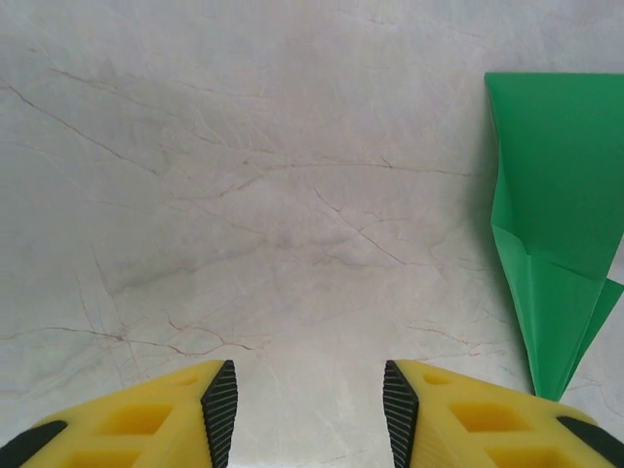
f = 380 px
Operator: The point at column 582, row 377 vs the point at column 16, row 401: is the first one farther from the camera?
Robot: Yes
Operator: Report the depth difference of the point at column 578, row 197 with respect to the point at column 219, row 386.
Robot: 11.4 centimeters
Operator: How far back from the lens is the plane at pixel column 555, row 234?
Robot: 20.8 centimeters
Operator: What's the depth to the point at column 266, row 72?
Robot: 18.1 centimeters
Operator: I'd like the distance from the camera to the point at column 577, row 45.
Robot: 26.6 centimeters
Operator: Let me know the depth of the point at column 558, row 157.
Robot: 20.2 centimeters
